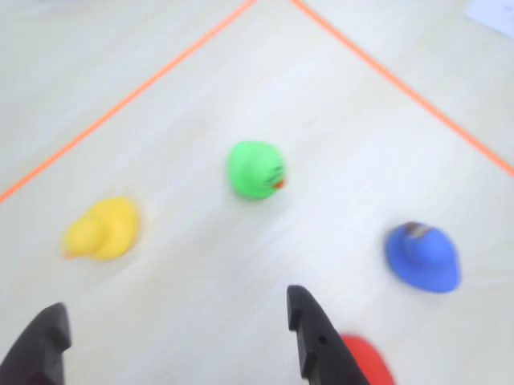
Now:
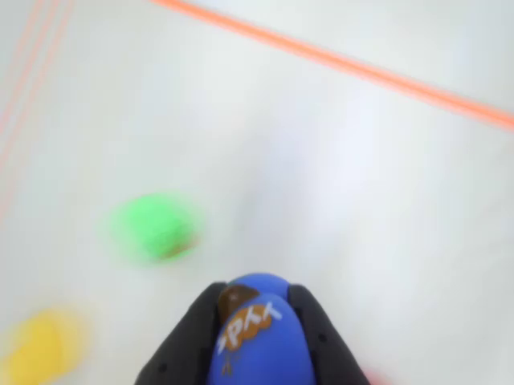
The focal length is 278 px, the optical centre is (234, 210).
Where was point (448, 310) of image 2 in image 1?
[447, 335]
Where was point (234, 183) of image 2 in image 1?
[307, 185]
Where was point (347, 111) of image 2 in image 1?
[410, 166]
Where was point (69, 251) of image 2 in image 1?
[165, 188]
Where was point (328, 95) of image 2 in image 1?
[400, 150]
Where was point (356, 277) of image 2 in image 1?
[381, 287]
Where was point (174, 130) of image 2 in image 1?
[276, 133]
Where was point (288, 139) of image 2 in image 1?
[360, 169]
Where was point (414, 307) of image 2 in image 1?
[421, 324]
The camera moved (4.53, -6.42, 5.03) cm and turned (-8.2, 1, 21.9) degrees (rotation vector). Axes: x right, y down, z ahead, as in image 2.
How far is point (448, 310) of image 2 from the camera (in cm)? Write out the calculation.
Same point in image 1: (447, 335)
Lens distortion: small
With the camera's turn undone = (447, 335) rotated by (8.2, -1, -21.9) degrees = (455, 208)
Parallax in y = 208 - 310 = -102 px
Pixels from centre = 208 - 210 = -2 px
Depth = (focal length · move down - pixels from centre · move ahead) / parallax = (278 · (-6.42) - (-2) · 5.03) / (-102) = (-1784.76 - (-10.06)) / (-102) = -1774.7 / (-102) = 17.4 cm
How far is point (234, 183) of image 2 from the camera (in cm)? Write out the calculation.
Same point in image 1: (307, 185)
Lens distortion: small
With the camera's turn undone = (307, 185) rotated by (8.2, -1, -21.9) degrees = (281, 120)
Parallax in y = 120 - 183 = -63 px
Pixels from centre = 120 - 210 = -90 px
Depth = (focal length · move down - pixels from centre · move ahead) / parallax = (278 · (-6.42) - (-90) · 5.03) / (-63) = (-1784.76 - (-452.7)) / (-63) = -1332.06 / (-63) = 21.1 cm
